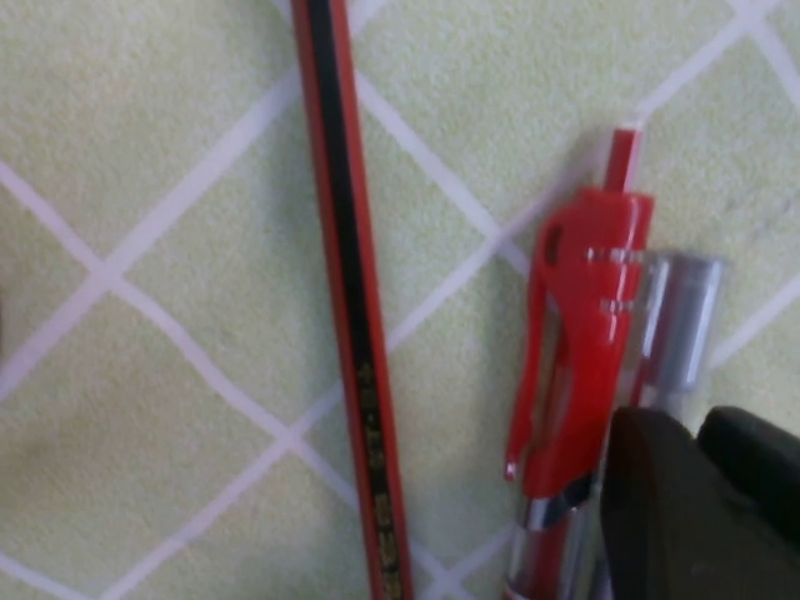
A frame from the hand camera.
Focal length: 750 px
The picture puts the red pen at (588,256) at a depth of 11.3 cm.
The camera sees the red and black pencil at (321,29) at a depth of 10.5 cm.
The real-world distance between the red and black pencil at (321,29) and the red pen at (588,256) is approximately 5.0 cm.
